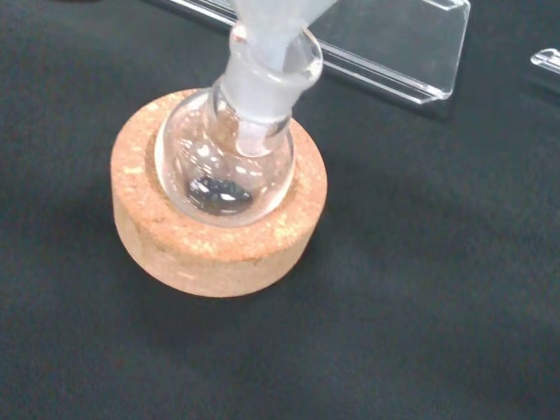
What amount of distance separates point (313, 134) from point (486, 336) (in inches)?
4.50

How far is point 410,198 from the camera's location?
0.252 meters

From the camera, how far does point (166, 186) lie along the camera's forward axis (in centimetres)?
18.9

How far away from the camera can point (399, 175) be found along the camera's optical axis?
259mm

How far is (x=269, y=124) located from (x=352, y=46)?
0.145 metres

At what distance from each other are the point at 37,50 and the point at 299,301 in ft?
0.527

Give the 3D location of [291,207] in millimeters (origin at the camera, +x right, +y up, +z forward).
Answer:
(4, 1, 198)

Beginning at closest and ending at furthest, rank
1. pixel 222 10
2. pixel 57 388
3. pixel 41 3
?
pixel 57 388 → pixel 41 3 → pixel 222 10

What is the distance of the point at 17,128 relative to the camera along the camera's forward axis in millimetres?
226

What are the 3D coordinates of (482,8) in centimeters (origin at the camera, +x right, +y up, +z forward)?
(12.7, 12.6, 35.3)

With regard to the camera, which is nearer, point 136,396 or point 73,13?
point 136,396

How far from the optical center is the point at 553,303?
23.8cm

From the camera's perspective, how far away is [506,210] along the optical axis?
26.2 centimetres

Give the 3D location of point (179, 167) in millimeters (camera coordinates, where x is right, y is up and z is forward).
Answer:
(-34, 14, 188)

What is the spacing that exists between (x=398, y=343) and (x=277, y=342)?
47 millimetres

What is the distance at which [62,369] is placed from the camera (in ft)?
0.589

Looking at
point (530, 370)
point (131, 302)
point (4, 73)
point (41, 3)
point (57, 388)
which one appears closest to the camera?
point (57, 388)

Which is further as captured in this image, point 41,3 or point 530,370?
point 41,3

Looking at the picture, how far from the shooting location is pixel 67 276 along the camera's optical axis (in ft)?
0.645

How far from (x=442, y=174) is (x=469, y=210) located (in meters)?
0.021

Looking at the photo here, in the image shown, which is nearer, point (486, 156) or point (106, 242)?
point (106, 242)

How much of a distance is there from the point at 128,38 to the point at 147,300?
135 mm

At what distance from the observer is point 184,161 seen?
0.187 m
